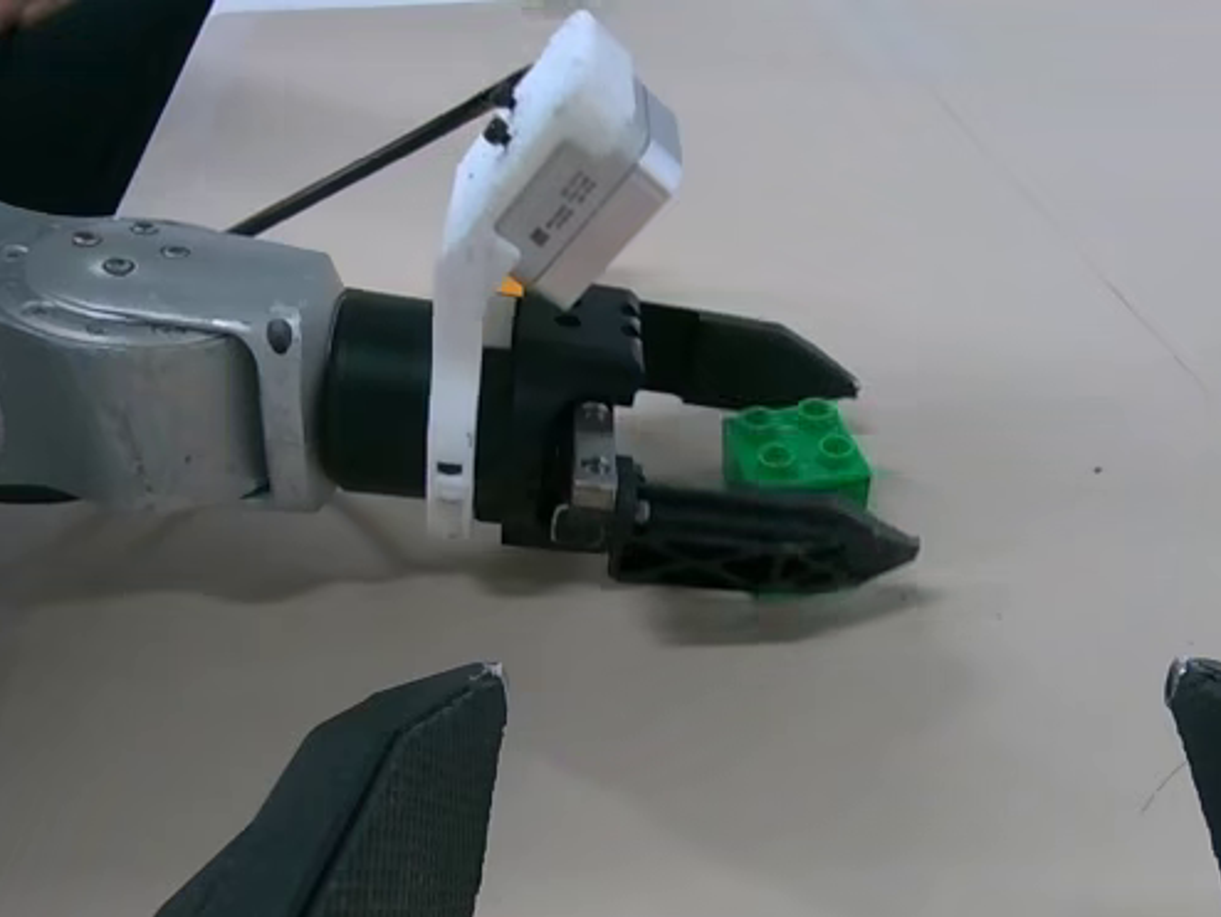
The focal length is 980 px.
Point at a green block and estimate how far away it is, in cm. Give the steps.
Position in the image: (799, 446)
Edge pixels: (725, 435), (860, 455)
Span in the image = sqrt((860 - 725)^2 + (455 - 435)^2) = 136 px
Physical span: about 3.6 cm
Depth = focal length * physical span / span in the image = 980 * 3.6 / 136 = 25.9 cm
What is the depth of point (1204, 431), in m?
0.310
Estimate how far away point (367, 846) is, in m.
0.067
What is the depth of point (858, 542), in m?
0.234
